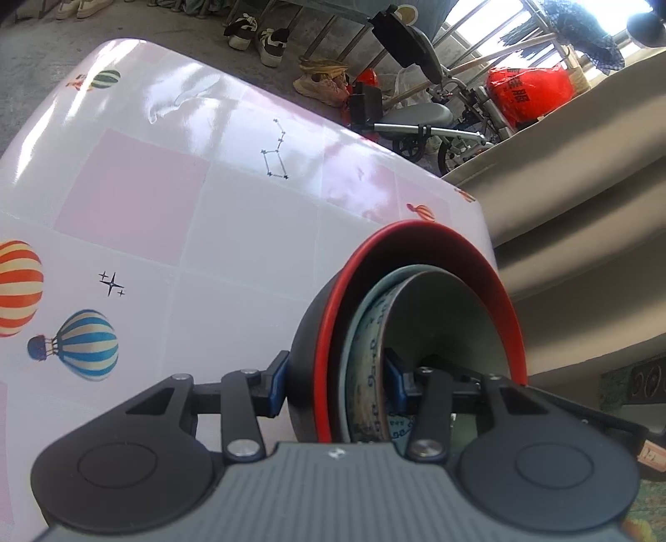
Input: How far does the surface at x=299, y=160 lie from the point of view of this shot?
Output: 27.0 centimeters
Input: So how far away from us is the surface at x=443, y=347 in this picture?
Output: 18.3 centimeters
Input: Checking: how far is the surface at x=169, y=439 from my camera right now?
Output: 5.7 centimeters
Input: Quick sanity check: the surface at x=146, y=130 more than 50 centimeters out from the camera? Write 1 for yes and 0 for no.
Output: 0
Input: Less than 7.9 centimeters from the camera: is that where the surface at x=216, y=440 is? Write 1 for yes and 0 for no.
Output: 0
